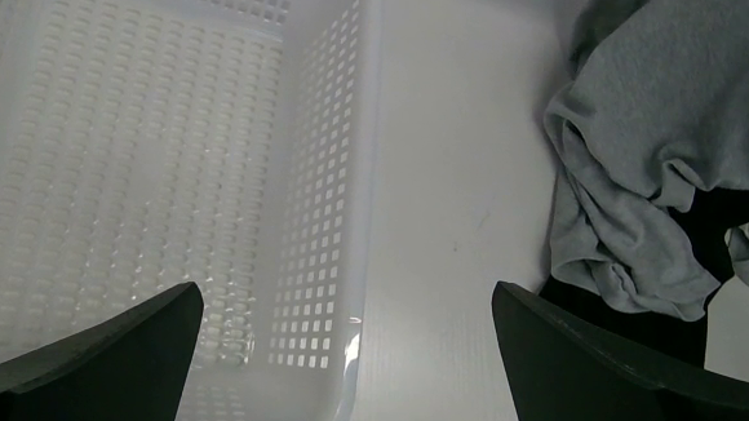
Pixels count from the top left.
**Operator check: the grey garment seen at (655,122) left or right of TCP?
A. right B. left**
A

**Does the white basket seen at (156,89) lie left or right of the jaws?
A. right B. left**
B

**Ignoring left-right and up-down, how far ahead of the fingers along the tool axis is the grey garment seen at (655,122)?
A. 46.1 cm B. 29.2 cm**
B

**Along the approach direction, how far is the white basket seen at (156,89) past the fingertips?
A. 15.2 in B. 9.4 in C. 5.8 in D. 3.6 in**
B

